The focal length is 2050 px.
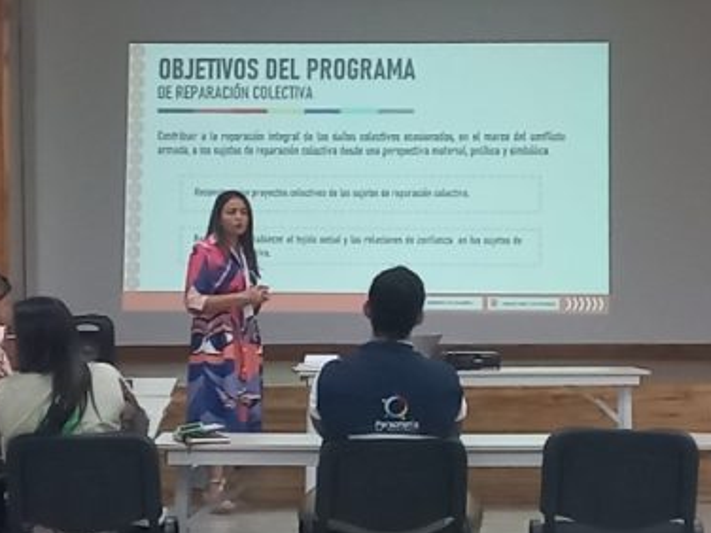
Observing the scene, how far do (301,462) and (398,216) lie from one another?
22.6 feet

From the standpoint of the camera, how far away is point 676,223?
1487cm

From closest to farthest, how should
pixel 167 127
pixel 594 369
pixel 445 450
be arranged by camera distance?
pixel 445 450
pixel 594 369
pixel 167 127

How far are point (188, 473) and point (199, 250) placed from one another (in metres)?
3.12

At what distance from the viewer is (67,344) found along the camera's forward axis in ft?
20.5

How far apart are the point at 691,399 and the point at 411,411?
19.1 feet

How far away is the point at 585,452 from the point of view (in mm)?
5958

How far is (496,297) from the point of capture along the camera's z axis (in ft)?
43.0

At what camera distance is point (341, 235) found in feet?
43.5

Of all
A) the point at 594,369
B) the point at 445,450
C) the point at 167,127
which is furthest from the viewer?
the point at 167,127

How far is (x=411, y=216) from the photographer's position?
13150 mm

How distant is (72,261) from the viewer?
1461 cm

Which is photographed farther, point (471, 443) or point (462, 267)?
point (462, 267)

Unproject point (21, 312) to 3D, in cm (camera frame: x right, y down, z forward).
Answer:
(-102, 14, 632)

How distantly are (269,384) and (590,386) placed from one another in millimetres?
2168

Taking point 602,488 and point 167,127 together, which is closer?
point 602,488

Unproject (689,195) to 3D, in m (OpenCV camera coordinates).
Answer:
(2.43, -0.52, 14.86)

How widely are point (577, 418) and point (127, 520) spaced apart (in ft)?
18.9

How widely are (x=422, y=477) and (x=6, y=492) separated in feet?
4.11

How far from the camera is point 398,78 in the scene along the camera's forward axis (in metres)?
13.2

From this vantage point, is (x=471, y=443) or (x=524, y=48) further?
(x=524, y=48)

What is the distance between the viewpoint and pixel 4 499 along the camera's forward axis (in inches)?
254

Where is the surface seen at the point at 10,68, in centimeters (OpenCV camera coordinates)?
(-203, -116, 1227)
